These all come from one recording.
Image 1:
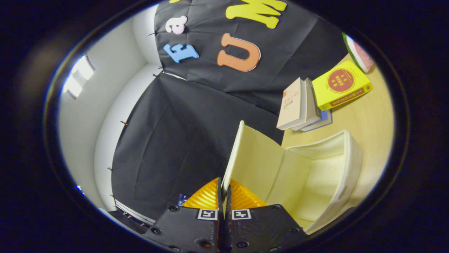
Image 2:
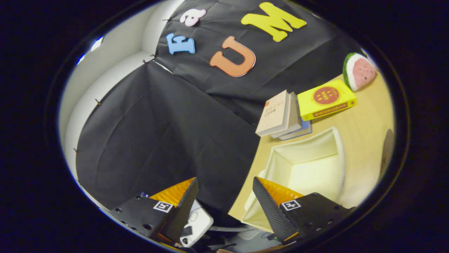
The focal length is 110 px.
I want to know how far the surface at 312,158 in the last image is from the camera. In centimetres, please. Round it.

26

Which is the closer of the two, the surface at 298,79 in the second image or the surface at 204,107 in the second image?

surface at 298,79 in the second image

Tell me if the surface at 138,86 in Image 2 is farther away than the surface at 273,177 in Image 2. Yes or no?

Yes.

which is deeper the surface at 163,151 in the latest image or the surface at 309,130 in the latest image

surface at 163,151 in the latest image

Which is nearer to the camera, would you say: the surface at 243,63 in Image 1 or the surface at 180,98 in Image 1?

surface at 243,63 in Image 1

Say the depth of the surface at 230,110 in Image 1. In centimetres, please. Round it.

100

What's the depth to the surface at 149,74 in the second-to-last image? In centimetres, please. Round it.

152

